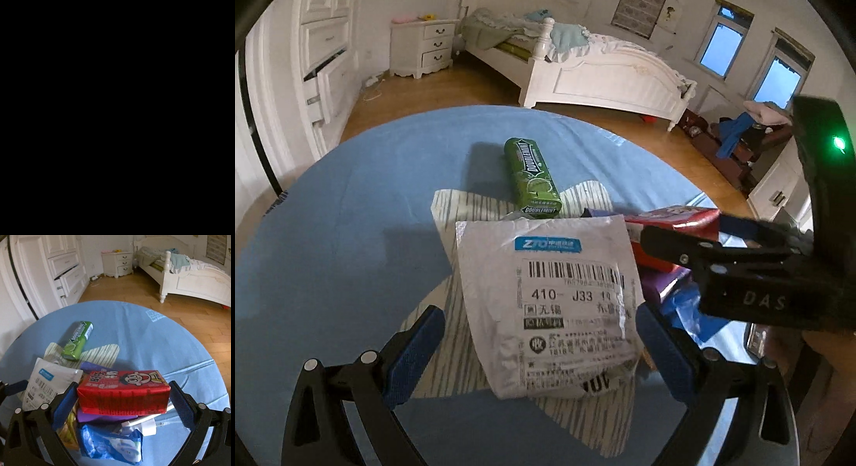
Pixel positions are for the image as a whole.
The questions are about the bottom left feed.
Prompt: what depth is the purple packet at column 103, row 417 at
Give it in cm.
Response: 10.0 centimetres

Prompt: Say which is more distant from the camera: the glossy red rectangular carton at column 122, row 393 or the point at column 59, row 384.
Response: the point at column 59, row 384

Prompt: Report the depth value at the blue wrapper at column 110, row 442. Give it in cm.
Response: 8.1 centimetres

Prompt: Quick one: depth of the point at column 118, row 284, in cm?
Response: 171.4 centimetres

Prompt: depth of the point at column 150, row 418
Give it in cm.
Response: 9.7 centimetres

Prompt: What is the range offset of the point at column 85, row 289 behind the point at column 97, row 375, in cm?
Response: 160.6 centimetres

